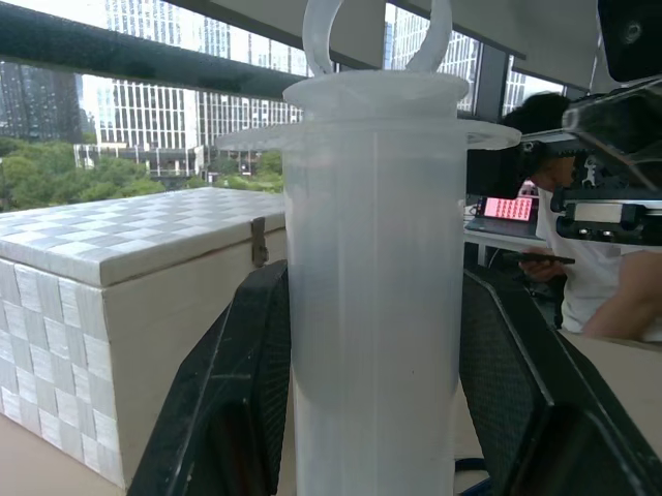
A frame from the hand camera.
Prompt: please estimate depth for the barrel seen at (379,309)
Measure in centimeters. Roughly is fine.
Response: That's 8 cm.

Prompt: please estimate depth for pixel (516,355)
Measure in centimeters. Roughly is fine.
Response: That's 6 cm.

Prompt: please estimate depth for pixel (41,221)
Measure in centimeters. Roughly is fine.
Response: That's 34 cm.

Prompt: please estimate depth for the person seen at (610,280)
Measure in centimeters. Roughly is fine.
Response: That's 94 cm.

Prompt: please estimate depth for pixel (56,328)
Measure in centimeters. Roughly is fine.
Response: That's 29 cm.

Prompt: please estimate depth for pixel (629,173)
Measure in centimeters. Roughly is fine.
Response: That's 13 cm.

